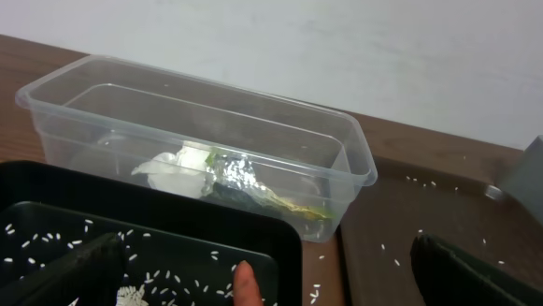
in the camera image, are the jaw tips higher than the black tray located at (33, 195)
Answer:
no
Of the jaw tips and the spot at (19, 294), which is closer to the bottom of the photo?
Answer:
the spot at (19, 294)
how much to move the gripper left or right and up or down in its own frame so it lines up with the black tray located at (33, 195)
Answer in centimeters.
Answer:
left 21.6 cm, then down 9.1 cm
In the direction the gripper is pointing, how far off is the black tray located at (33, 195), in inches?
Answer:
6.0 in
